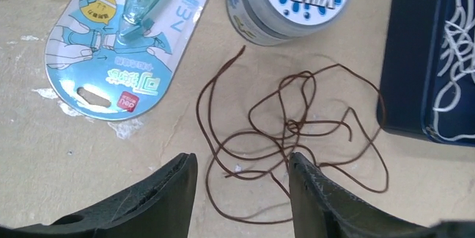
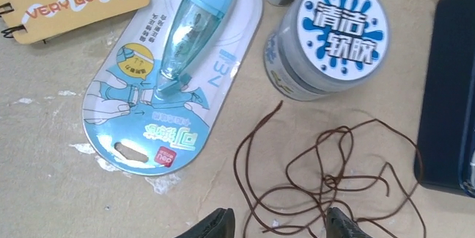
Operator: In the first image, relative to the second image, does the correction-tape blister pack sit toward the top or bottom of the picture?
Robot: Top.
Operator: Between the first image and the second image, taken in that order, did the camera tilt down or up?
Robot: Up.
